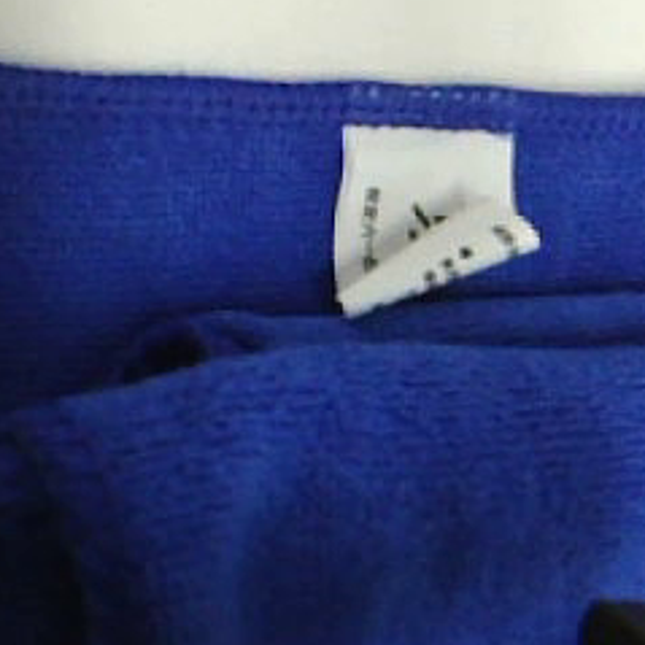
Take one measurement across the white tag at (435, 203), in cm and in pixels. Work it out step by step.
True size ≈ 2.0 cm
Edge pixels: (435, 130), (435, 287)
Size in pixels = 287 − 130 = 157 px
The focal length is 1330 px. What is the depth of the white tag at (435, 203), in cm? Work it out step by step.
Depth = focal length × true size ÷ size in pixels = 1330 × 2.0 ÷ 157 = 16.9 cm
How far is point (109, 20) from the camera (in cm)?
15.7
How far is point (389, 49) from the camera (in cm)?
17.1
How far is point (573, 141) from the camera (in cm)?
18.0
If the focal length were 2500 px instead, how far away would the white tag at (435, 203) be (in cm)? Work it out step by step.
Depth = focal length × true size ÷ size in pixels = 2500 × 2.0 ÷ 157 = 31.8 cm
